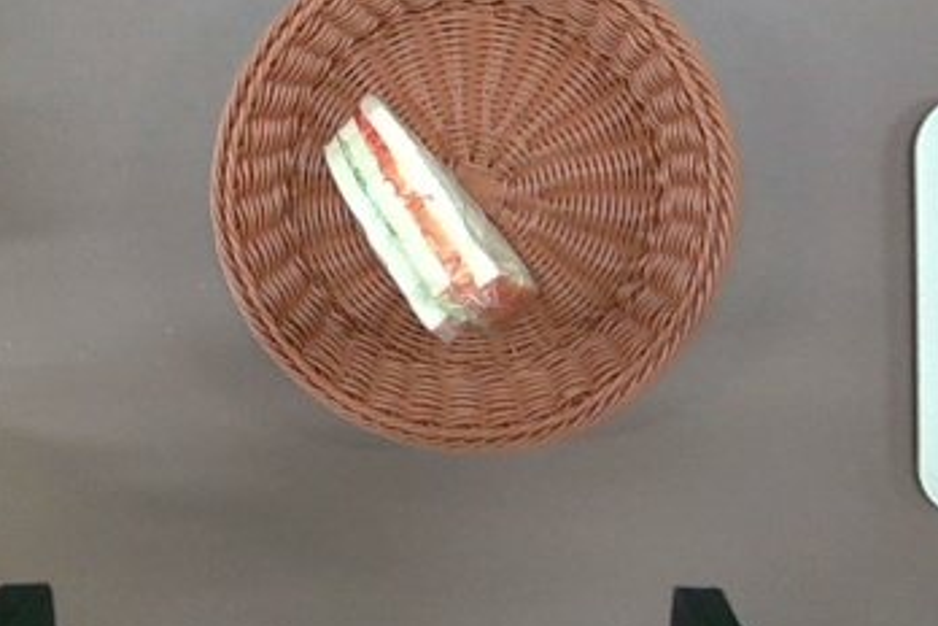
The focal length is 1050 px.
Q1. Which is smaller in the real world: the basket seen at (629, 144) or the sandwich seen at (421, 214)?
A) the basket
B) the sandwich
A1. B) the sandwich

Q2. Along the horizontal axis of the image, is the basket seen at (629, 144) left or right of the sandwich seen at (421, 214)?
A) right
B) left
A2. A) right

